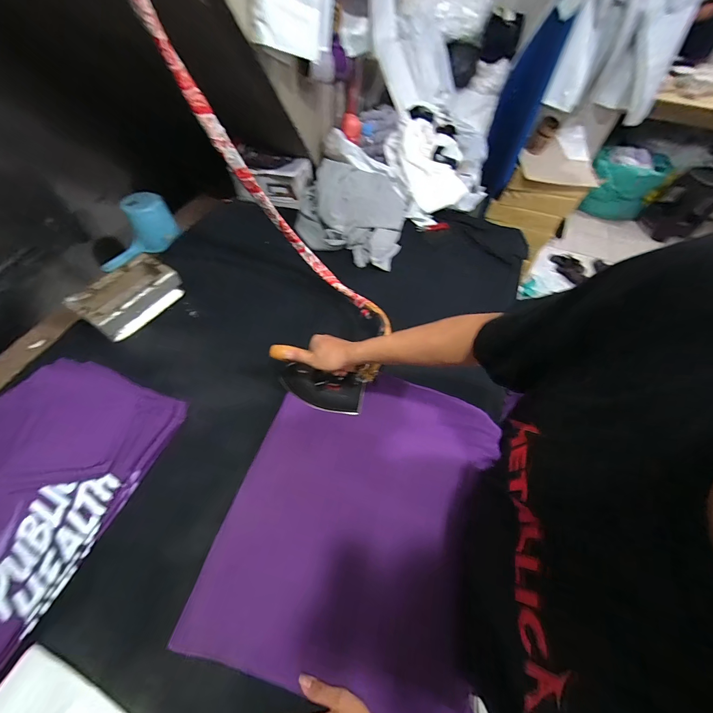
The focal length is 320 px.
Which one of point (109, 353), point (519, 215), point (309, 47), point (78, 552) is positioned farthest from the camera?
point (519, 215)

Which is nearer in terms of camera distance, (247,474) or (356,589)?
(356,589)

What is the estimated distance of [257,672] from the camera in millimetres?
462

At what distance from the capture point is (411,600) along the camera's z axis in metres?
0.50

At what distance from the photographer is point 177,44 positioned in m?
0.66

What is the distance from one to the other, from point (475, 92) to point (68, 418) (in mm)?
1861

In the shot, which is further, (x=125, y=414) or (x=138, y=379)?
(x=138, y=379)

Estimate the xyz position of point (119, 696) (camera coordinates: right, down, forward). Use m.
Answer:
(-0.333, 0.477, 0.447)

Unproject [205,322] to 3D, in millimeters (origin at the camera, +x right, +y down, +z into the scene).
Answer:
(-404, -91, 853)

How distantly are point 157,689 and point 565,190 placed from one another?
1963mm

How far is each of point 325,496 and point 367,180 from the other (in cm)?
91.2

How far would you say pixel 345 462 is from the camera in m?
0.63

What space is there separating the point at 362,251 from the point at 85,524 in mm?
886

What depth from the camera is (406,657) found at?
0.45 meters

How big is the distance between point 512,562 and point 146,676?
57.7 cm

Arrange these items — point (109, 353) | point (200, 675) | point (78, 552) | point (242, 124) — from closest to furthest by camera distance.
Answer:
point (200, 675)
point (78, 552)
point (109, 353)
point (242, 124)

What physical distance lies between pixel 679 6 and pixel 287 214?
1.68m

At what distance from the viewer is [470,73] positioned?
135.5cm

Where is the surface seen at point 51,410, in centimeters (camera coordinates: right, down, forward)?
(-59.6, 10.6, 62.3)

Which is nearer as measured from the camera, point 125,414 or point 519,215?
point 125,414

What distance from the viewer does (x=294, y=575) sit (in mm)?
503

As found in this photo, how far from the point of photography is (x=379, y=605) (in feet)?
1.62

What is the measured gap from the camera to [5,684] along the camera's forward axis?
450 millimetres
